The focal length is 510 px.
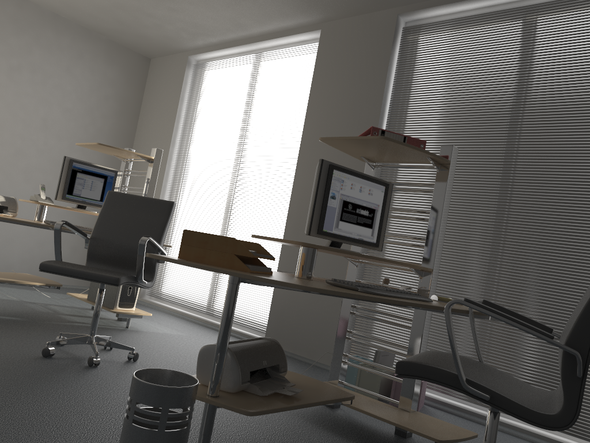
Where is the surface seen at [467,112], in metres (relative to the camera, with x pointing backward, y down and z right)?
(-3.73, -0.80, 1.26)

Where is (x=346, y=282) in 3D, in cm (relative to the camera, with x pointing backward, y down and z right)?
(-200, 24, 20)

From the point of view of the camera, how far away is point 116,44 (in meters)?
6.19

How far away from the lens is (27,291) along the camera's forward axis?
5170 mm

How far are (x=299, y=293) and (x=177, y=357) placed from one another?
1239mm

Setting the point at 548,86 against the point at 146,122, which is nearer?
the point at 548,86

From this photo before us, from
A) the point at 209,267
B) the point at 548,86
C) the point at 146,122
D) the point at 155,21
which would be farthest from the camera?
the point at 146,122

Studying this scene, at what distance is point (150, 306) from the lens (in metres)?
5.63

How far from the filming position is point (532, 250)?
129 inches

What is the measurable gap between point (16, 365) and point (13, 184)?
3387 mm

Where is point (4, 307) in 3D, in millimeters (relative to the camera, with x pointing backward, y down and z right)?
(-4168, 698, -2367)

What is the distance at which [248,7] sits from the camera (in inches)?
184

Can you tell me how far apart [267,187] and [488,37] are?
2.38 metres

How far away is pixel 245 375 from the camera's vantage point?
1.92 m

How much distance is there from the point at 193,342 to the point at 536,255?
2630 millimetres

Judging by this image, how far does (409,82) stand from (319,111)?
86 centimetres

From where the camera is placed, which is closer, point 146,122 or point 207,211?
point 207,211

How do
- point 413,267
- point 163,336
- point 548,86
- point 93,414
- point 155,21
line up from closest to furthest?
point 93,414 → point 413,267 → point 548,86 → point 163,336 → point 155,21

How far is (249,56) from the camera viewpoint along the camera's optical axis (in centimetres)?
543

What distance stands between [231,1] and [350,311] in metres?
3.13

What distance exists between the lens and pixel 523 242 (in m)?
3.33

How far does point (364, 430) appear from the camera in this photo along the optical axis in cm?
267
